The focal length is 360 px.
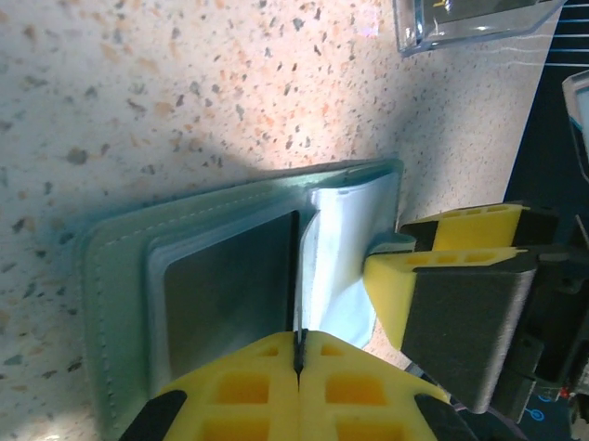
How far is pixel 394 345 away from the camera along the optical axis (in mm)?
146

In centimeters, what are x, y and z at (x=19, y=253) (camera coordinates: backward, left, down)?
(-6.5, 5.0, 0.6)

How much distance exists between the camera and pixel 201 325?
10.1cm

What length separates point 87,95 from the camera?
0.067m

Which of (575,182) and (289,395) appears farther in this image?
(575,182)

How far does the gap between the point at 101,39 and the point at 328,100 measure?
0.076 metres

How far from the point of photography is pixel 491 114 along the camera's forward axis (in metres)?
0.314

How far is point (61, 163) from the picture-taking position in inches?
2.63

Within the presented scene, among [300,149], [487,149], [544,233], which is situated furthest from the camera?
[487,149]

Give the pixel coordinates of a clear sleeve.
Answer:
(336, 267)

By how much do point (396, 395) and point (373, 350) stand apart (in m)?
0.191

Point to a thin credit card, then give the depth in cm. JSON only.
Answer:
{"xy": [239, 286], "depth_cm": 10.9}

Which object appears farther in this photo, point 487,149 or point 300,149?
point 487,149

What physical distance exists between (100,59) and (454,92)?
0.699ft

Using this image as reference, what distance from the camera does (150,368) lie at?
3.58 inches

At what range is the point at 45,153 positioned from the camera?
6.4cm

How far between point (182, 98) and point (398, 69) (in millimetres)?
111

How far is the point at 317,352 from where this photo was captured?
0.254ft

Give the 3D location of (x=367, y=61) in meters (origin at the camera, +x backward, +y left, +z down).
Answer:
(-0.138, -0.028, -0.061)
